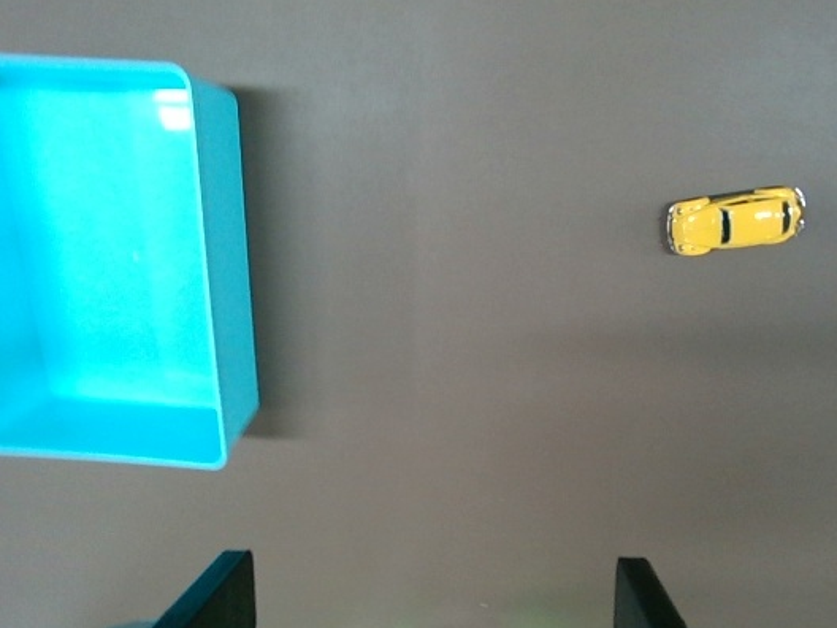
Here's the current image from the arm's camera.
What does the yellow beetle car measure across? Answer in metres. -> About 0.044 metres
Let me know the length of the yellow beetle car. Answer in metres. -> About 0.112 metres
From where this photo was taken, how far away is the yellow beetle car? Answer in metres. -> About 0.501 metres
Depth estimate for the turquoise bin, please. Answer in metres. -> About 0.606 metres
